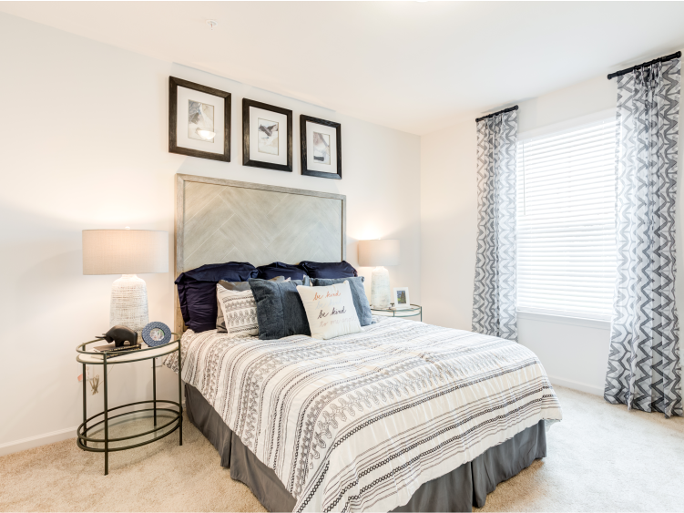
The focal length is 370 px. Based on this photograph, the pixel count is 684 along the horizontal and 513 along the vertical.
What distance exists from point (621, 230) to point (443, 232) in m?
1.83

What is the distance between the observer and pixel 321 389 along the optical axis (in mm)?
1543

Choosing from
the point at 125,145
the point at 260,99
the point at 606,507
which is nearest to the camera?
the point at 606,507

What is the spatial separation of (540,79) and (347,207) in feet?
6.97

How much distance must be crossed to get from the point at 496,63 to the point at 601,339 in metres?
2.47

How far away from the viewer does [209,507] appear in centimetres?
180

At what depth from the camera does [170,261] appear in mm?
2905

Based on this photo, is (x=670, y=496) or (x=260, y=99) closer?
(x=670, y=496)

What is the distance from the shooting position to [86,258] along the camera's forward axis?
7.30ft

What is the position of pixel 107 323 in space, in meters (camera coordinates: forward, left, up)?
(2.67, 1.65, -0.47)

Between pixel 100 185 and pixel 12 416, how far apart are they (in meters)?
1.55

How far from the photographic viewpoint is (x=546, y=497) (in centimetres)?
183

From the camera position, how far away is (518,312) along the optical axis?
3.73 m

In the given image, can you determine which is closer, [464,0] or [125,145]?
[464,0]

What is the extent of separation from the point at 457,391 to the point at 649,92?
286 cm

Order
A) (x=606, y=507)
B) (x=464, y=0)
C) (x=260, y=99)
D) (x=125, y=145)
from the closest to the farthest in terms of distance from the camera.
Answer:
(x=606, y=507) → (x=464, y=0) → (x=125, y=145) → (x=260, y=99)

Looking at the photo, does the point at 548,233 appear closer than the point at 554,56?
No

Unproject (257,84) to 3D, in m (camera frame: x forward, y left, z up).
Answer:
(3.28, 0.74, 1.50)

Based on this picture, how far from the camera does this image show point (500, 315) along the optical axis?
374 cm

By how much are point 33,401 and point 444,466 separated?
8.36ft

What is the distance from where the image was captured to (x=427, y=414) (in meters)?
1.60

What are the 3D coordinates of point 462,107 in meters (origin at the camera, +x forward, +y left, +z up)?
(3.83, -1.25, 1.54)

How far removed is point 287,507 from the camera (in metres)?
1.59
